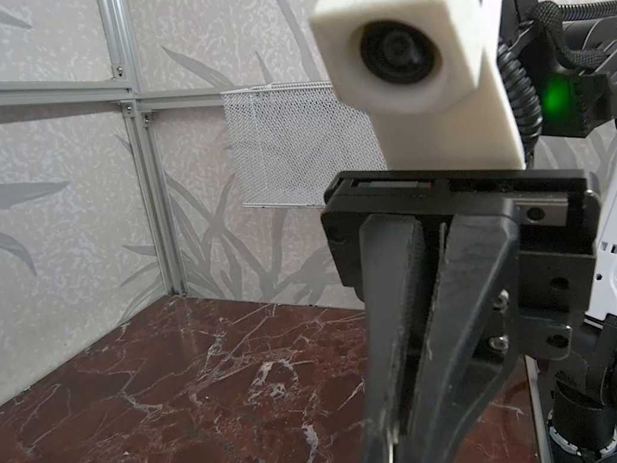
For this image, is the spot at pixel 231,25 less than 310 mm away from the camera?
no
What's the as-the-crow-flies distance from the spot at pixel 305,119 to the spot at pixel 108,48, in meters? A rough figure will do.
0.39
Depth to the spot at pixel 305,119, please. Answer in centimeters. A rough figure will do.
72
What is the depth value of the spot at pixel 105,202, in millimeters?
842
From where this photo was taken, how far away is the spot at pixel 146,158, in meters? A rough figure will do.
0.89
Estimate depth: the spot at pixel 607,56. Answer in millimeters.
195
